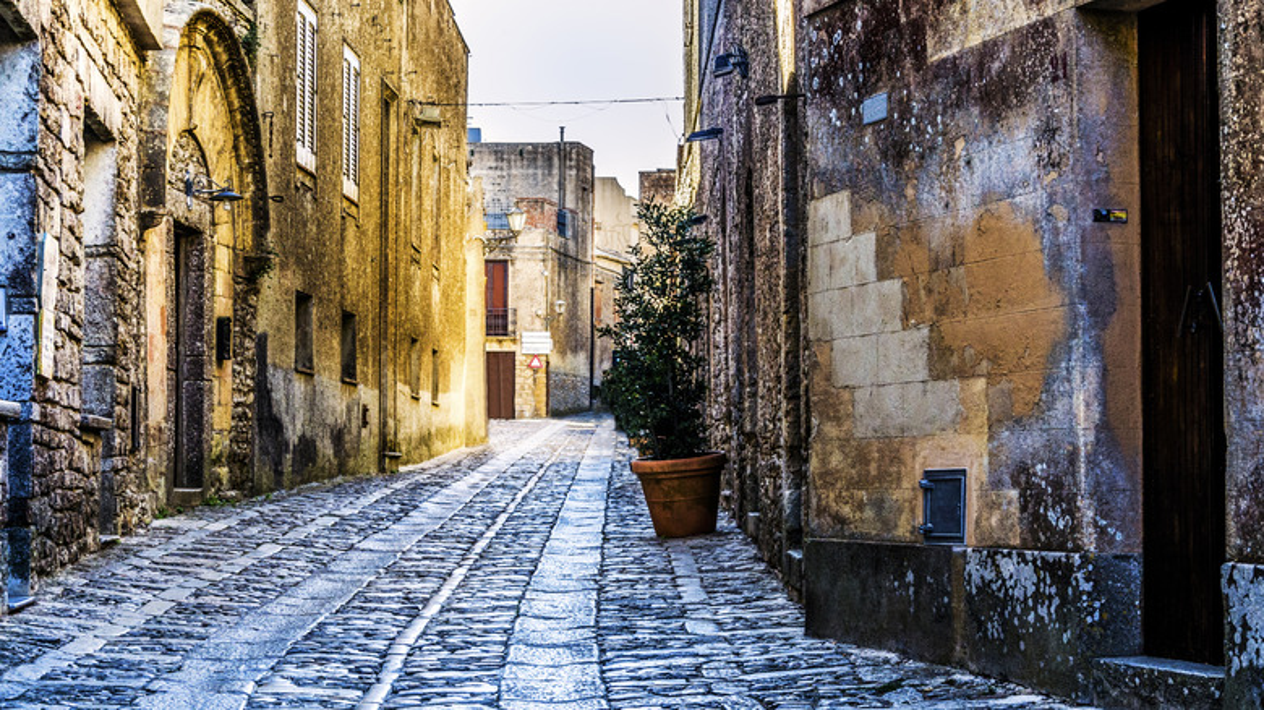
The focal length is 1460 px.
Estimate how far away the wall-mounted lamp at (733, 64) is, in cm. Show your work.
Endpoints: (713, 62), (749, 62)
True span ≈ 30.8 cm
Span in the image = 749 - 713 = 36 px
Depth = focal length · true span / span in the image = 1460 · 30.8 / 36 = 1249.1 cm
